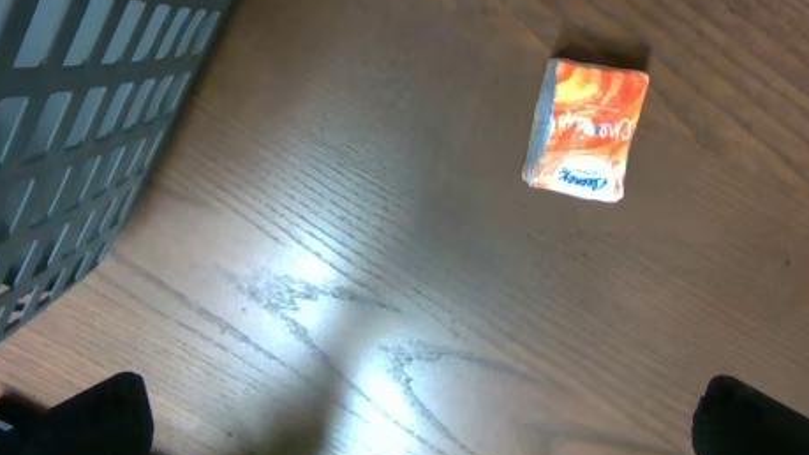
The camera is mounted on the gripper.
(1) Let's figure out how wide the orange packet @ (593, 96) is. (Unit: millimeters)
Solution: 55 mm
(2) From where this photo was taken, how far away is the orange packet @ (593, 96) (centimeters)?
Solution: 31.4 cm
